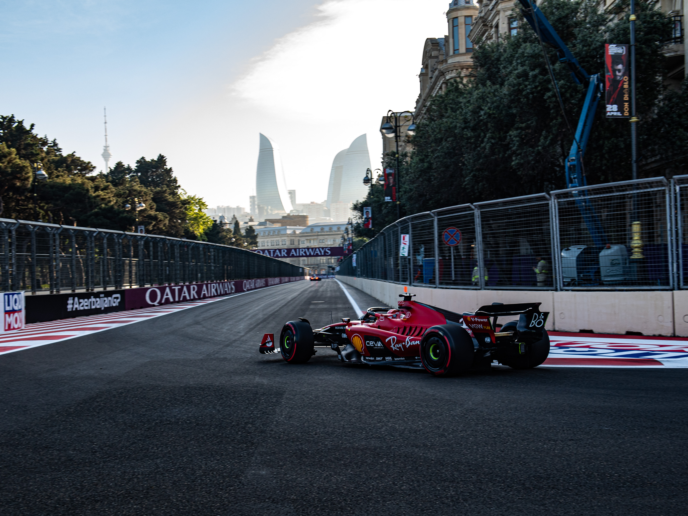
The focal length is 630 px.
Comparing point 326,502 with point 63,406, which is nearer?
point 326,502

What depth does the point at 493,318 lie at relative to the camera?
8140mm

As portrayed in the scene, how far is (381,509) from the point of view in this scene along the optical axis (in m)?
3.00

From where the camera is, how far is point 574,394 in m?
5.59

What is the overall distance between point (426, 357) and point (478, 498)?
374 cm

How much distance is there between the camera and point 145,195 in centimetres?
6261

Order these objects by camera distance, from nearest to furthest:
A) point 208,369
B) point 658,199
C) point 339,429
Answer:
point 339,429 < point 208,369 < point 658,199

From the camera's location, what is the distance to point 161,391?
622cm

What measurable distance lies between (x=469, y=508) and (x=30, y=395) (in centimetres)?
486

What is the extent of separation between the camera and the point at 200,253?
31.3m

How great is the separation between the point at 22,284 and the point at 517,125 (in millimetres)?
17305

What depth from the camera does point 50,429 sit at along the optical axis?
4754mm

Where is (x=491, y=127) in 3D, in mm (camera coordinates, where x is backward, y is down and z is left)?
(-24731, -5141, -5804)

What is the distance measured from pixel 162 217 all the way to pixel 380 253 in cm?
4260

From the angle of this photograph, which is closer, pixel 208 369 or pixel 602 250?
pixel 208 369

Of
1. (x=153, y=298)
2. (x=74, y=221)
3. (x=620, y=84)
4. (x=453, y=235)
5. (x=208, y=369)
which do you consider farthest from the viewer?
(x=74, y=221)

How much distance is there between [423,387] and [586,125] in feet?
52.8

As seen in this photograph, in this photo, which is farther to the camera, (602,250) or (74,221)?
(74,221)

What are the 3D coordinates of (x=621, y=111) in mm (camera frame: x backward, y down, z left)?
(-17184, -4008, -7608)

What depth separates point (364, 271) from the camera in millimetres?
33867

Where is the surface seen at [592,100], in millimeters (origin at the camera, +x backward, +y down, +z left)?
(-19978, -5010, -7922)

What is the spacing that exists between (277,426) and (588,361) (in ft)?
15.5

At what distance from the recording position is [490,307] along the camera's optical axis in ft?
22.0
